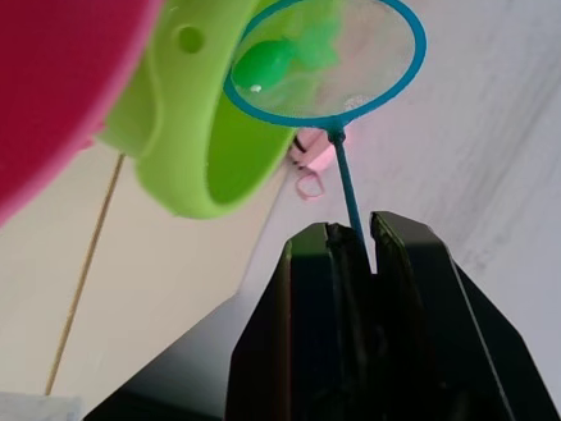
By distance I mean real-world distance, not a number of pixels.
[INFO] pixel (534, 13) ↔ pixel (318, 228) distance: 611 mm.
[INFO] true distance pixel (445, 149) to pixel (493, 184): 77 mm.
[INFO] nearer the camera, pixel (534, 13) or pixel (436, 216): Pixel (534, 13).
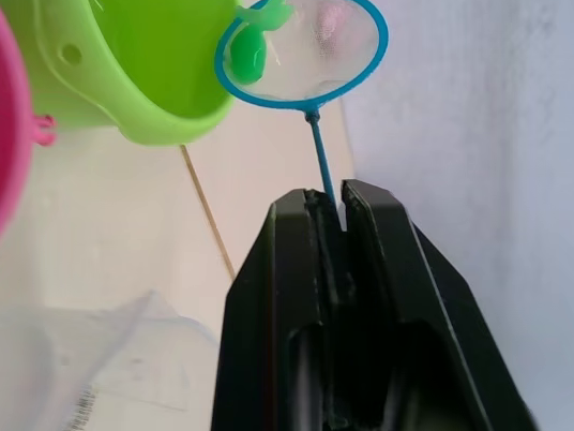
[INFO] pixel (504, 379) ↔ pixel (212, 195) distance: 310 mm.
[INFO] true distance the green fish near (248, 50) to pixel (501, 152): 558 mm.
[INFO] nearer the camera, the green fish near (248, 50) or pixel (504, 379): Pixel (504, 379).
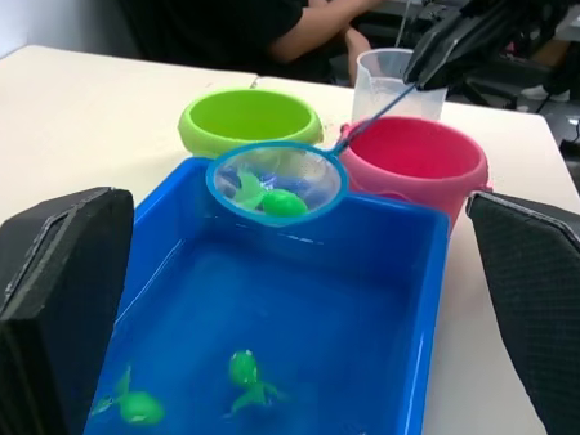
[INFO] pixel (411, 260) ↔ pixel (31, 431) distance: 295 mm.
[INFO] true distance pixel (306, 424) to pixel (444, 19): 237 mm.
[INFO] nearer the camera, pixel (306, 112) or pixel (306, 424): Pixel (306, 424).
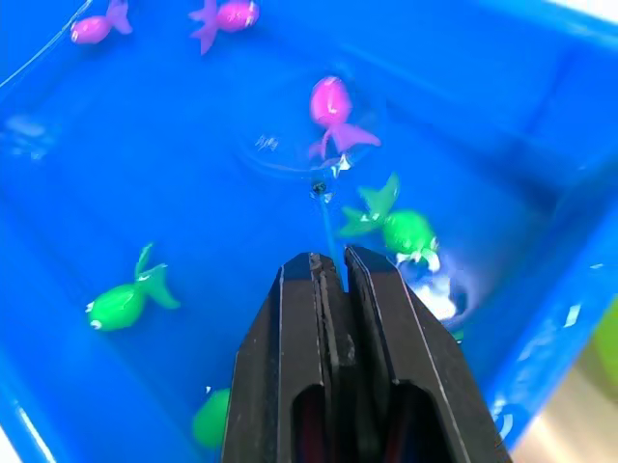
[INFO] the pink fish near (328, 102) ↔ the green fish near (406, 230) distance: 68 mm.
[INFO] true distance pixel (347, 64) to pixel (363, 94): 18 mm.
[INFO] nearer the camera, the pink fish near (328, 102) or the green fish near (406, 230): The green fish.
